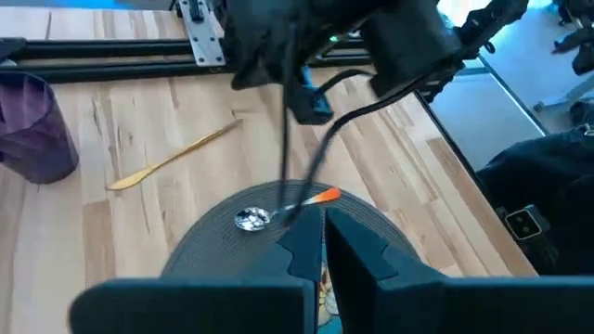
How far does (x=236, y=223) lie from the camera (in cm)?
40.7

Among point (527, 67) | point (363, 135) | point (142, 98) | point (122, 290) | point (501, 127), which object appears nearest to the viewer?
point (122, 290)

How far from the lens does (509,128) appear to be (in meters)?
2.118

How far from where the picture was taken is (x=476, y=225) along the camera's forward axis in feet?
1.678

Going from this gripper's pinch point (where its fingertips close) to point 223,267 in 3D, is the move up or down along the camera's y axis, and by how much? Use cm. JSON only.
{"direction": "down", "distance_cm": 10.4}

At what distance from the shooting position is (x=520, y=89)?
2421mm

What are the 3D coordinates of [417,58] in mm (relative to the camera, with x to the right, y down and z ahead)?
(92, -86, 233)

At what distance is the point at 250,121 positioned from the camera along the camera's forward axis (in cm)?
50.9

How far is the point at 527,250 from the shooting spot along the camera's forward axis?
1.648ft

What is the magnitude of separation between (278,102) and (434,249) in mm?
359

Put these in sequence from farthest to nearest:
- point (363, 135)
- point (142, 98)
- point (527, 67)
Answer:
point (527, 67)
point (363, 135)
point (142, 98)

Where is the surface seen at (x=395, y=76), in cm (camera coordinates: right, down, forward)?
(7.9, -7.6, 24.5)

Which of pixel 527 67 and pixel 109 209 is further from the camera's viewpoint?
pixel 527 67

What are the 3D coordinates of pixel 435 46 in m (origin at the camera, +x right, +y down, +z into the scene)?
(0.103, -0.093, 0.226)

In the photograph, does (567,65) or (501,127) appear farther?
(567,65)

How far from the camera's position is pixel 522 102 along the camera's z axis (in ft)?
7.681

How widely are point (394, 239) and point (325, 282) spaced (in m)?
0.133

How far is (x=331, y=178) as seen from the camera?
48.9cm

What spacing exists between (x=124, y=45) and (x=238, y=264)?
415 millimetres

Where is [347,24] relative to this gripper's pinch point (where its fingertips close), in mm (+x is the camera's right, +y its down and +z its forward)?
(33, -148, 156)

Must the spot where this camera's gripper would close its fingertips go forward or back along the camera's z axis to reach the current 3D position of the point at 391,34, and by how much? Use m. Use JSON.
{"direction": "forward", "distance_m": 0.131}

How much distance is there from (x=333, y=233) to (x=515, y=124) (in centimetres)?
261.3

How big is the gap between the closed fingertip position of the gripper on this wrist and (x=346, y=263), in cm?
3.3

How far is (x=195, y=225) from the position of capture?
39.5cm

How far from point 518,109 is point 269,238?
259.7 cm

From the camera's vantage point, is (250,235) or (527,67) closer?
(250,235)

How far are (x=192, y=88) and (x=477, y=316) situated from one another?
1.785 ft
